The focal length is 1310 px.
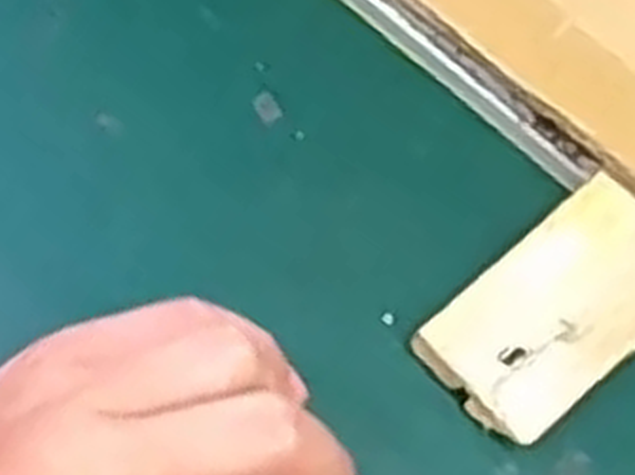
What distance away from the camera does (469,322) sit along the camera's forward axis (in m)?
0.43

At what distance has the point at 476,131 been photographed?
0.47 meters

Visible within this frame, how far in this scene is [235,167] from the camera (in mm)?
450

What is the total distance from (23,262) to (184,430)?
14.5 cm

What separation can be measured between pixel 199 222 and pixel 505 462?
0.12 meters

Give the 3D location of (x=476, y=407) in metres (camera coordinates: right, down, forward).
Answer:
(0.048, 0.053, 0.424)

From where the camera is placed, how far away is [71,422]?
0.31 meters

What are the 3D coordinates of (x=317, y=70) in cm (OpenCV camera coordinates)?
(-0.1, -5.8, 46.8)

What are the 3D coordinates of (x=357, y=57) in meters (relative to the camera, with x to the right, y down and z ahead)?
(0.012, -0.062, 0.472)

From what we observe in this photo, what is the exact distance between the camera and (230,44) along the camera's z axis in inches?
18.42

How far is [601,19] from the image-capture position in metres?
0.47

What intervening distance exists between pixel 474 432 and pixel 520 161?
9.4cm

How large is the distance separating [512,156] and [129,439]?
0.20 metres

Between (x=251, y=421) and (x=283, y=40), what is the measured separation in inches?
7.92

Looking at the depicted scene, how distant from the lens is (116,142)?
0.45 meters

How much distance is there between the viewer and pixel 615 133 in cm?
45.3

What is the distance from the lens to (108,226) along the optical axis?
0.44 metres
